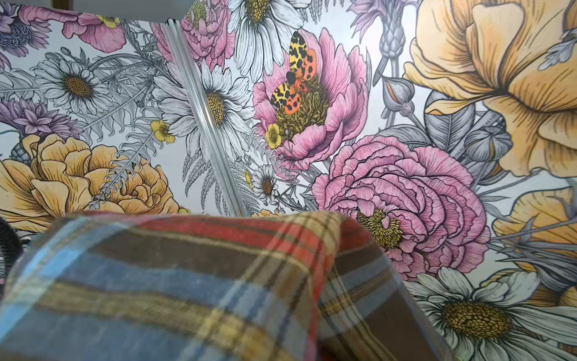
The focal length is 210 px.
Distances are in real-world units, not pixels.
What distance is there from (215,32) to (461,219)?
2.316 feet

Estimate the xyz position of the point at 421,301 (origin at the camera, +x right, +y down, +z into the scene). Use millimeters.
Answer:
(291, 248, 457)

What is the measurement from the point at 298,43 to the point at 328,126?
0.173 metres

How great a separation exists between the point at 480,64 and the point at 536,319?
0.388 m

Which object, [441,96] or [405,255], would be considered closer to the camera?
[441,96]

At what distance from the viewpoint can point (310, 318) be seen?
0.191 feet

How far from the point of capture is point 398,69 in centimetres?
37.0

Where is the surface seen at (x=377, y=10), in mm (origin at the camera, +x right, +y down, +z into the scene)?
(144, -257, 368)

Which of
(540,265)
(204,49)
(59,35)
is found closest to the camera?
(540,265)

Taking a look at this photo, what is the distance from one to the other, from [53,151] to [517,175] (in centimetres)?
86.5

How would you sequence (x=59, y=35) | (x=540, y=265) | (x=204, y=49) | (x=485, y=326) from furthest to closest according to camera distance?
(x=204, y=49), (x=59, y=35), (x=485, y=326), (x=540, y=265)

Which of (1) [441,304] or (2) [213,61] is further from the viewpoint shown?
(2) [213,61]

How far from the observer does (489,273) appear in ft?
1.197

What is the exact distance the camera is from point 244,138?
0.665 metres

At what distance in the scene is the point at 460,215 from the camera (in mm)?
370

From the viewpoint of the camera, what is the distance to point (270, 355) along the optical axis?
0.149 feet

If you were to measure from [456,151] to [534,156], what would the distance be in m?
0.084

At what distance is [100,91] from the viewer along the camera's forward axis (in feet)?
1.789

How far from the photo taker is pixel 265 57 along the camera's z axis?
53.0 centimetres

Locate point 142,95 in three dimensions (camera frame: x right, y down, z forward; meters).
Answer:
(-0.409, -0.220, 0.611)

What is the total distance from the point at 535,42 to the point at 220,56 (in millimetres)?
625

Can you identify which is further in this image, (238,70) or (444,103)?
(238,70)

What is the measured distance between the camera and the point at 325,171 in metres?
0.520
